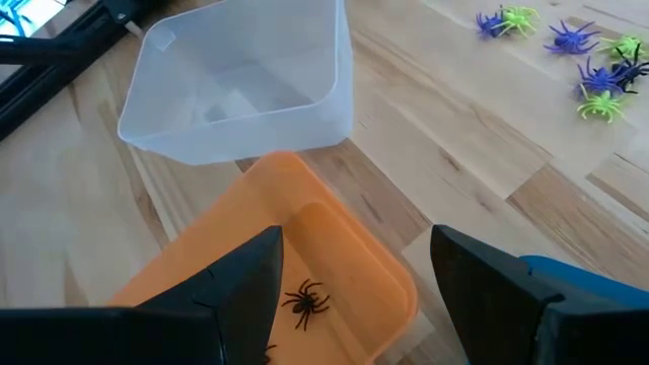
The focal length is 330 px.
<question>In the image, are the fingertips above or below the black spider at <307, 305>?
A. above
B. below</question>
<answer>A.</answer>
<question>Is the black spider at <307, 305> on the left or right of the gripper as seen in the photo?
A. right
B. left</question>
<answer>B.</answer>
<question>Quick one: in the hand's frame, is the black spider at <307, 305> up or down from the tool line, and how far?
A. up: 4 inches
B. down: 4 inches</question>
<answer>B.</answer>
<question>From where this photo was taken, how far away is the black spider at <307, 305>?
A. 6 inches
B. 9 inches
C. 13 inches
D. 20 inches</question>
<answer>B.</answer>
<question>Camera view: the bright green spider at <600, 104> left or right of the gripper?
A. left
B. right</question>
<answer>B.</answer>
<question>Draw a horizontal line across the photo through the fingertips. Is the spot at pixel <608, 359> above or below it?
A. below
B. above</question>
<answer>A.</answer>
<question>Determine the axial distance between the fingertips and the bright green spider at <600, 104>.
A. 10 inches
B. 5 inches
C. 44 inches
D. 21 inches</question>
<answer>B.</answer>
